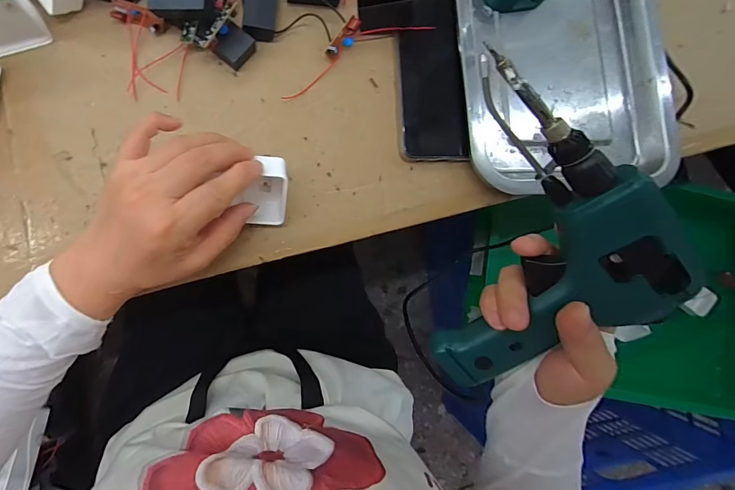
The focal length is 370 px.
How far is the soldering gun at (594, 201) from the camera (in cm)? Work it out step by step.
Opposite edges: (486, 46), (486, 381)
Real span ≈ 21.6 cm
Span in the image = 381 - 46 = 335 px
Depth = focal length × real span / span in the image = 370 × 21.6 / 335 = 23.9 cm
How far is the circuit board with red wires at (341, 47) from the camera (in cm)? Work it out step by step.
Opposite edges: (281, 100), (428, 26)
Real span ≈ 15.0 cm
Span in the image = √((428 - 281)² + (100 - 26)²) = 165 px
Depth = focal length × real span / span in the image = 370 × 15.0 / 165 = 33.6 cm
